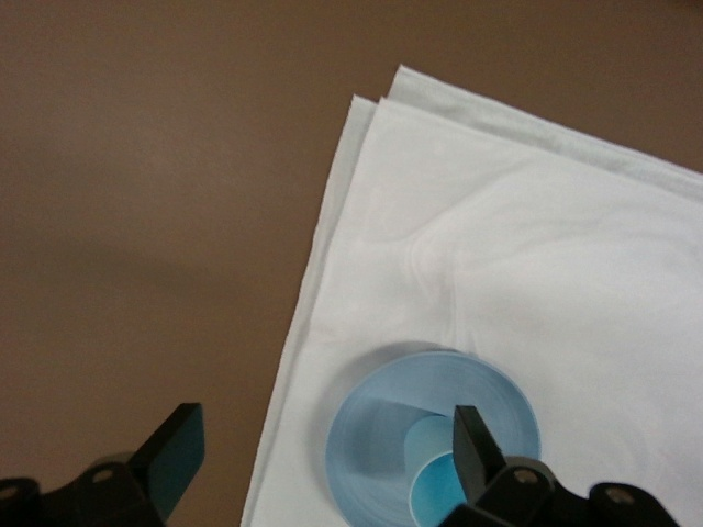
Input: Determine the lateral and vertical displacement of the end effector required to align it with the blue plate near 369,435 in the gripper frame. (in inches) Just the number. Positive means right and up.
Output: [0.9, -4.4]
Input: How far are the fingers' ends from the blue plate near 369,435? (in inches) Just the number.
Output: 9.8
